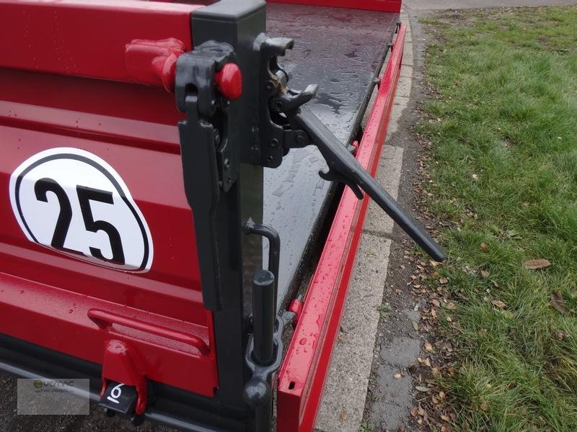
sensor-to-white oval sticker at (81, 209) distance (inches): 32.7
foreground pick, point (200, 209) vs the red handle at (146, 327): point (200, 209)
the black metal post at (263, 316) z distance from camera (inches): 30.6
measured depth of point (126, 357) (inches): 35.9
